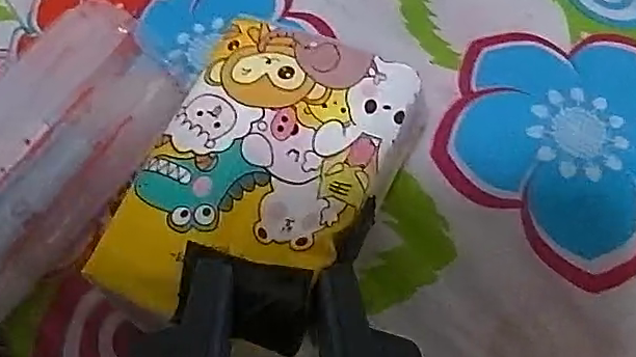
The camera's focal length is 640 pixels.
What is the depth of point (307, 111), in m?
0.14
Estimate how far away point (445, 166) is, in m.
0.16
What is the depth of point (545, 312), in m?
0.13
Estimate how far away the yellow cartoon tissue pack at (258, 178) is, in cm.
13.8
